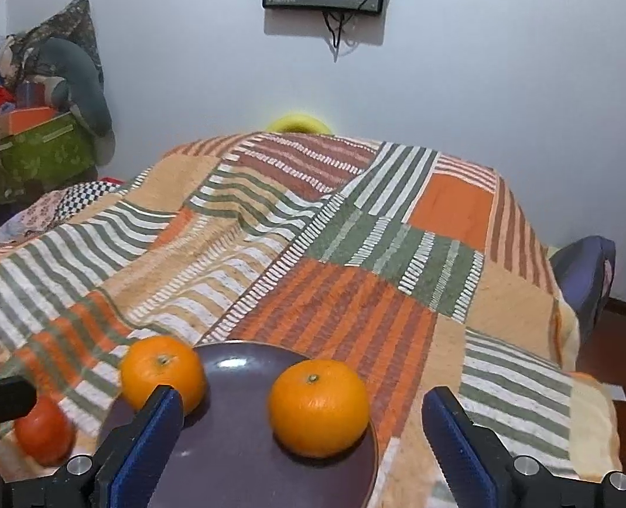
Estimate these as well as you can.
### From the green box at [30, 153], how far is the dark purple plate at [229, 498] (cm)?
148.1 cm

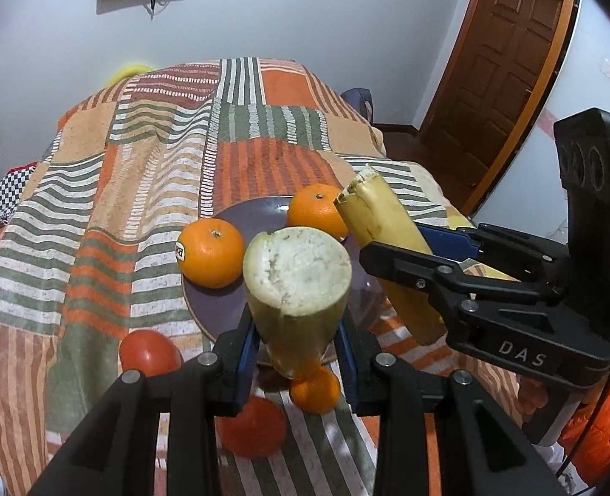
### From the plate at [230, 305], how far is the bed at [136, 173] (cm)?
23.4 cm

